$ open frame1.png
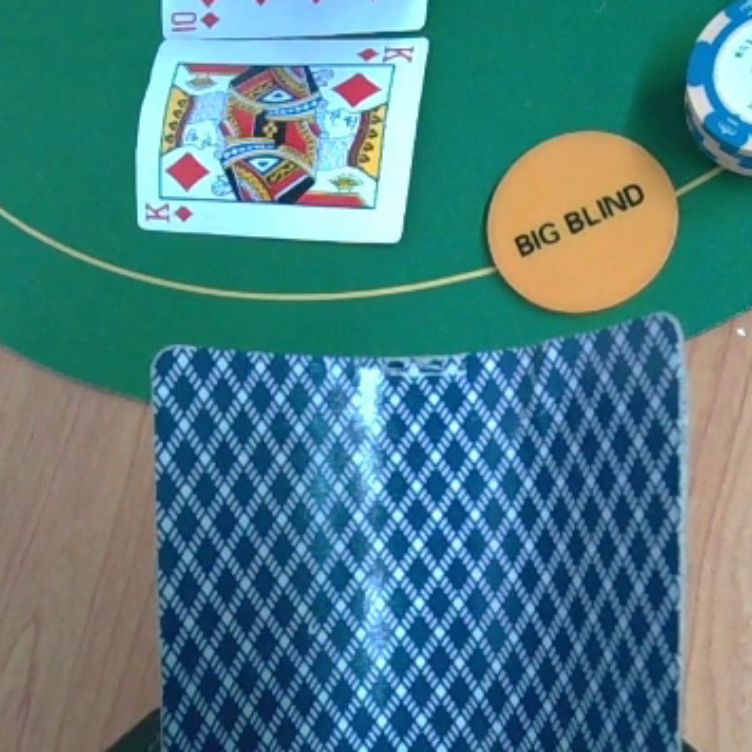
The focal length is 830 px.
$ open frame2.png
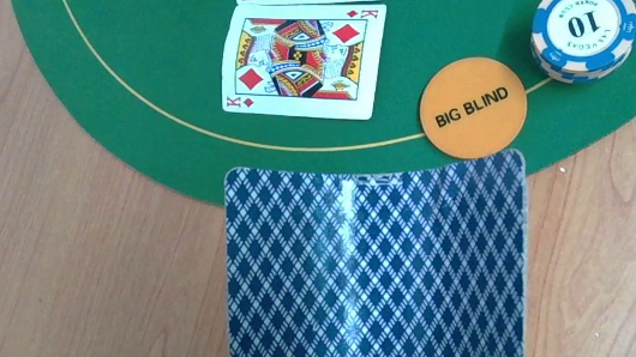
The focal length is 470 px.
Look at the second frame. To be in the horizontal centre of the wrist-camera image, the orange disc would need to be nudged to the left.
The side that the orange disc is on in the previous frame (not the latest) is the right.
